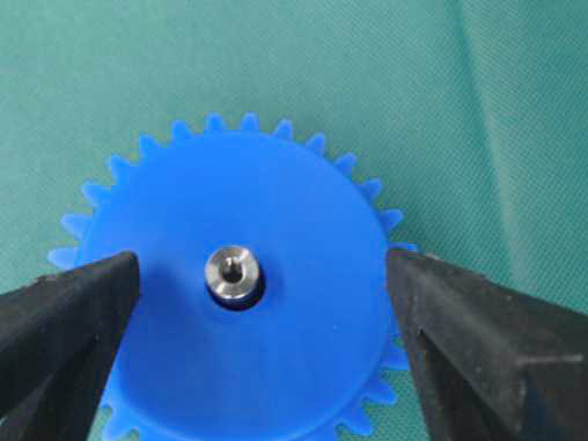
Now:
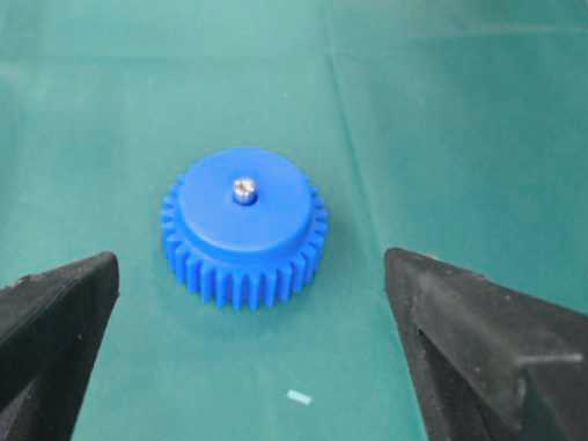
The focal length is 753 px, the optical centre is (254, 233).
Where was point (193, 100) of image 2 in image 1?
out of view
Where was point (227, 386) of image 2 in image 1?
out of view
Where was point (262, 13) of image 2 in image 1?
out of view
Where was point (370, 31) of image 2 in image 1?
out of view
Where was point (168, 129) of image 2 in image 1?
[68, 7]
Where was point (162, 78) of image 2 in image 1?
out of view
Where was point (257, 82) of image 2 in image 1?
out of view
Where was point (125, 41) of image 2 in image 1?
out of view
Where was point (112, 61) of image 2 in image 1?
out of view
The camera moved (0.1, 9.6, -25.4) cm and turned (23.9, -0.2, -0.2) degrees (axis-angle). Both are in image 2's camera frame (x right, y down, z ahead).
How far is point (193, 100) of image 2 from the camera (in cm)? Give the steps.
Match in image 1: out of view, so can't triangulate
Depth by eye: about 50.1 cm
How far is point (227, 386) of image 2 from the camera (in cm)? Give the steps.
Match in image 1: out of view, so can't triangulate
Depth by eye: about 37.7 cm
